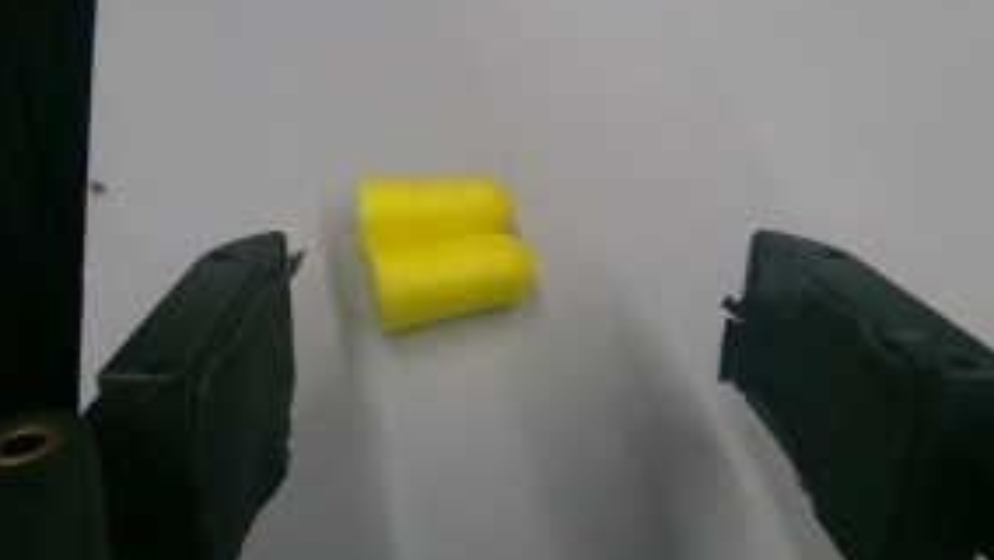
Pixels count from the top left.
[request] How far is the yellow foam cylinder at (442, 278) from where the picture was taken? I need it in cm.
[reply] It's 11.1 centimetres away.
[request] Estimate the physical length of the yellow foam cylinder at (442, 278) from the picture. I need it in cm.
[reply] Approximately 2.4 centimetres.
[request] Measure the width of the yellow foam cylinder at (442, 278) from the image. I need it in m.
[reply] Close to 0.011 metres.
